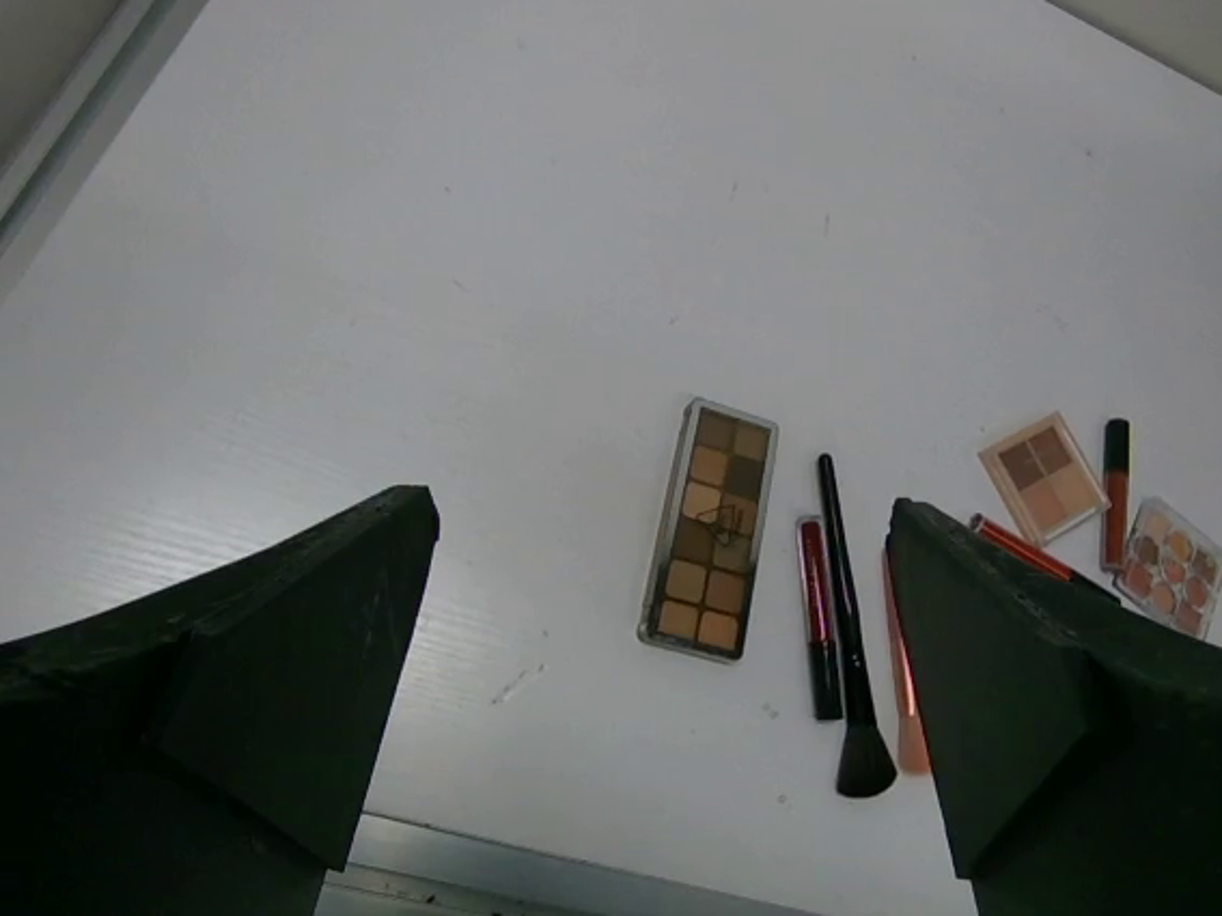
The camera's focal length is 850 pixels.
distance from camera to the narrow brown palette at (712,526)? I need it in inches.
approx. 17.0 inches
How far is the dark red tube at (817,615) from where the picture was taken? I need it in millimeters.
approx. 435 millimeters
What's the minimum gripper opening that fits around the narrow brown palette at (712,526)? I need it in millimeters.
approx. 53 millimeters
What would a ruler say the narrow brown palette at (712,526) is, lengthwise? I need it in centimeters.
approx. 12.8 centimeters
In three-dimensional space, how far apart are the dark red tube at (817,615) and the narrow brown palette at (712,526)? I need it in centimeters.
approx. 7.1 centimeters
